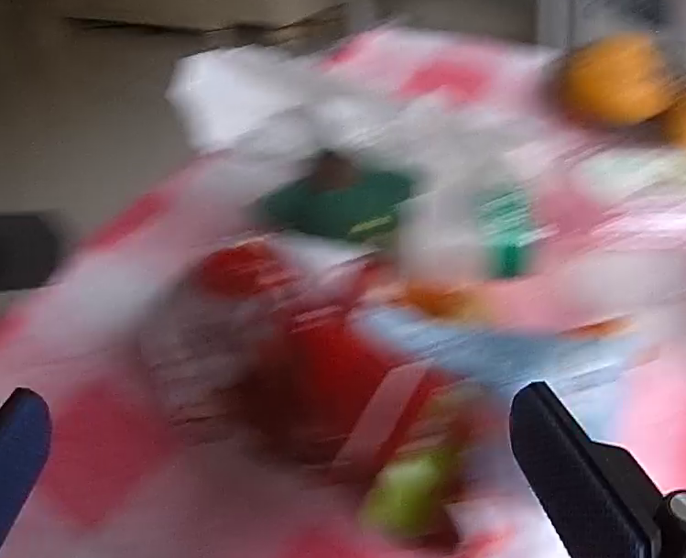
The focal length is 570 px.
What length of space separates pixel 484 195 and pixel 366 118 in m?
0.058

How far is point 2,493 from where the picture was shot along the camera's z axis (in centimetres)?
7.8

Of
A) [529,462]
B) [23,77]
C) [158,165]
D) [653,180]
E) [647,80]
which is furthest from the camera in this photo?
[23,77]

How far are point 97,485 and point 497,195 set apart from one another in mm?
192

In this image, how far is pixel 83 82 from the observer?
1722 mm

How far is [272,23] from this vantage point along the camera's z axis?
1.516m

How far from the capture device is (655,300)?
23.0 cm

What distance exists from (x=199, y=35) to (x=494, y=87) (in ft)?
5.977

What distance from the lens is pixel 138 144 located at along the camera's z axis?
1.323 m

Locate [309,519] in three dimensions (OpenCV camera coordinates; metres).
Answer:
(-0.010, 0.082, 0.179)

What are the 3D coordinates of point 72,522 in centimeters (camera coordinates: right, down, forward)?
(-9.7, 9.3, 17.8)

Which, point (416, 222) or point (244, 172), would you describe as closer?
point (416, 222)

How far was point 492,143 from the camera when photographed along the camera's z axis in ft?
0.710

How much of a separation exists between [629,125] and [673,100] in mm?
37

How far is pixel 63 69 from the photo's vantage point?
187.0cm

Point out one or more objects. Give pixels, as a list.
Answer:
- red bag [316, 355]

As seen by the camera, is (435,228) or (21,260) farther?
(435,228)

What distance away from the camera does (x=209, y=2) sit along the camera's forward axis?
5.316 ft
